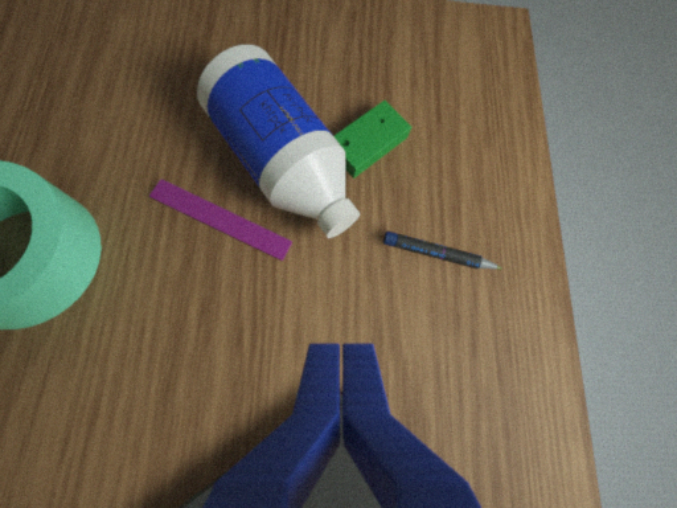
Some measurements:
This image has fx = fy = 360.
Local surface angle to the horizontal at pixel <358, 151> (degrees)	0
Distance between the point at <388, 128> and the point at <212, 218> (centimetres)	16.9
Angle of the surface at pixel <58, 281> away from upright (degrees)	0
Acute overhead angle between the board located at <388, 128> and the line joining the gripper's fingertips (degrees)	41
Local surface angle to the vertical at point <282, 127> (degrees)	85
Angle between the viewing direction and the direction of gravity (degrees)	17
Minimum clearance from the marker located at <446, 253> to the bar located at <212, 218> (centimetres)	7.5
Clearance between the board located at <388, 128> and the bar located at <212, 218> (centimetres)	8.0
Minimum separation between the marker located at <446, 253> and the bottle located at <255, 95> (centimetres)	3.1
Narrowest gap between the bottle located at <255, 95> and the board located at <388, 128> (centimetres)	0.9
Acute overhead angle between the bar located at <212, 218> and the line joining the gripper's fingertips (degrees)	25
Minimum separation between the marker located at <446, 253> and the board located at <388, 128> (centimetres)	5.7
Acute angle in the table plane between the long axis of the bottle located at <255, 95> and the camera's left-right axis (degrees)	54
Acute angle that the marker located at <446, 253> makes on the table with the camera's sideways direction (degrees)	14
